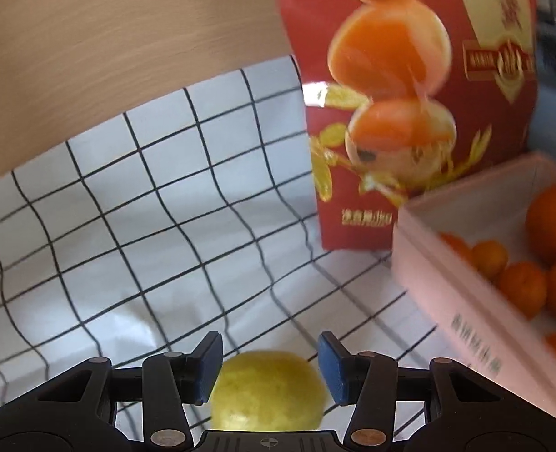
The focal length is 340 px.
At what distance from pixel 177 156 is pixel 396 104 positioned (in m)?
0.163

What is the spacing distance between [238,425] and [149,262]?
127 mm

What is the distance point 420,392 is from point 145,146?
22.9cm

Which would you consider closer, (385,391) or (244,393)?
(385,391)

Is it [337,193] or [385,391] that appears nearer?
[385,391]

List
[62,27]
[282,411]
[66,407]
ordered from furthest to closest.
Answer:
[62,27], [282,411], [66,407]

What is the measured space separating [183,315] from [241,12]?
22.8cm

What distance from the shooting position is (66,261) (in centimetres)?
20.3

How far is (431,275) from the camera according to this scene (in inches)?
7.95

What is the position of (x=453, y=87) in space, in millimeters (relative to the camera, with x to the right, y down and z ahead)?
(125, -101, 206)

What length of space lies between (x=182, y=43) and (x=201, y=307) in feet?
0.627

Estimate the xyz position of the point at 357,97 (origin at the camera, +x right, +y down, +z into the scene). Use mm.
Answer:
(53, -88, 215)

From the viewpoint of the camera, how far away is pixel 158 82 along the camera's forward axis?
0.720 feet

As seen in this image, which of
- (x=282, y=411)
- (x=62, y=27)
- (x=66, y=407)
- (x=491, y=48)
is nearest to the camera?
(x=66, y=407)

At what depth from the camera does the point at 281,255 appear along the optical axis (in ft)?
0.889

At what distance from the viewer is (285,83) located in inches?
10.40

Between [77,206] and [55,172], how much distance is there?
0.032 m

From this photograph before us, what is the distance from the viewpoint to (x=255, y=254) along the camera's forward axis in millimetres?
258

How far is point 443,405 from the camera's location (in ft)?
0.212

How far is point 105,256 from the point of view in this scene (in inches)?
8.35

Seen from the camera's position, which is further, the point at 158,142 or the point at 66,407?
the point at 158,142

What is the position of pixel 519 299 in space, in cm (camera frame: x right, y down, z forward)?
(16.7, 4.6, 18.7)

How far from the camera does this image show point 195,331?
221 mm
